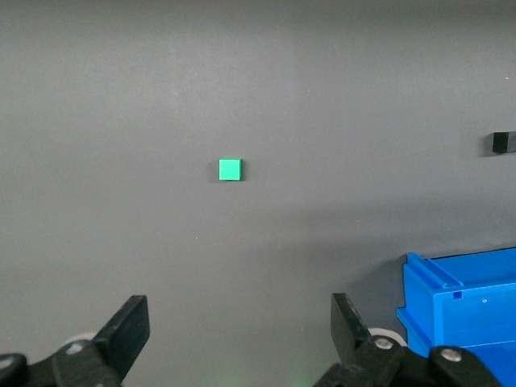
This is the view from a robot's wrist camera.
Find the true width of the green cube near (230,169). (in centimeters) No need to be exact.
Approximately 4cm
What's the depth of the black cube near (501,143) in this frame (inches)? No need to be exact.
Approximately 21in
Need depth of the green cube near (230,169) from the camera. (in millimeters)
Approximately 549mm
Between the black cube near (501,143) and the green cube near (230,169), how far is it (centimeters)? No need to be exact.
Approximately 48cm
